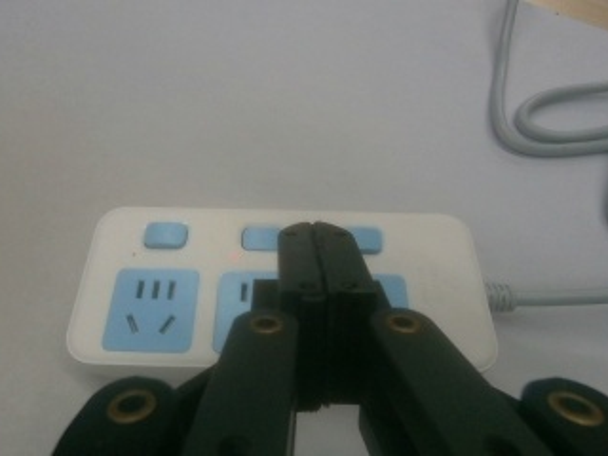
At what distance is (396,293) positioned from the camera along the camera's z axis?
170 millimetres

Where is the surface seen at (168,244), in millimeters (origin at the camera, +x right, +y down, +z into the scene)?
(-58, 7, 172)

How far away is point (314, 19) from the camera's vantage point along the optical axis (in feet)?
1.007

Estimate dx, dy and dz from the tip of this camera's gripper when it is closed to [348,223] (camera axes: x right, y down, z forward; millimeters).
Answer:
(19, -9, 73)

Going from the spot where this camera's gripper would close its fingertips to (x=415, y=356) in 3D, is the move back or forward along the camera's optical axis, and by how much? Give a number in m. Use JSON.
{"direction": "back", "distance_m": 0.049}

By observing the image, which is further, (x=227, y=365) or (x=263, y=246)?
(x=263, y=246)

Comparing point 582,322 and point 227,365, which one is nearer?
point 227,365

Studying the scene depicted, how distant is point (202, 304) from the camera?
0.529 ft

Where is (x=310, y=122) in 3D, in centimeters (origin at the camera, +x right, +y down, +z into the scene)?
(0.4, -6.5, 25.5)

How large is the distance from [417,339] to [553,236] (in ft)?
0.642

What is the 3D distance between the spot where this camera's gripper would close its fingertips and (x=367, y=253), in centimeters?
7.1

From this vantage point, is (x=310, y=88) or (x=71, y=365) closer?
(x=71, y=365)

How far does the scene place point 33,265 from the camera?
19.4 cm

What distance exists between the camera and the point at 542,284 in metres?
0.213

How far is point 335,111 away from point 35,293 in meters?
0.196

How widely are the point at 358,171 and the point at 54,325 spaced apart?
174 mm

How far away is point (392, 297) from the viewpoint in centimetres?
16.9

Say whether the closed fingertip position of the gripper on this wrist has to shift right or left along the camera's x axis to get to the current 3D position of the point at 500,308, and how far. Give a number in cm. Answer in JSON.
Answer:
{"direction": "right", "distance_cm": 8.4}

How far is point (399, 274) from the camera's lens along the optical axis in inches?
6.88

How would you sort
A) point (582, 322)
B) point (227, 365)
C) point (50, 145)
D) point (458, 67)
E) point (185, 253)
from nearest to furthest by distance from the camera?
point (227, 365), point (185, 253), point (582, 322), point (50, 145), point (458, 67)

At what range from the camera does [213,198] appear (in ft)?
0.731

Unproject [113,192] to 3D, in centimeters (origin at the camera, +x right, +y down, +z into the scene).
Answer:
(-10.5, -1.9, 21.9)

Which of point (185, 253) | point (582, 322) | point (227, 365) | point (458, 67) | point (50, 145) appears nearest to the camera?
point (227, 365)

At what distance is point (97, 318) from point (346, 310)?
11.8cm

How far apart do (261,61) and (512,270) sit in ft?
0.660

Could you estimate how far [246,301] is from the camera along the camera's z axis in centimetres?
16.4

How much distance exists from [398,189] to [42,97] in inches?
8.95
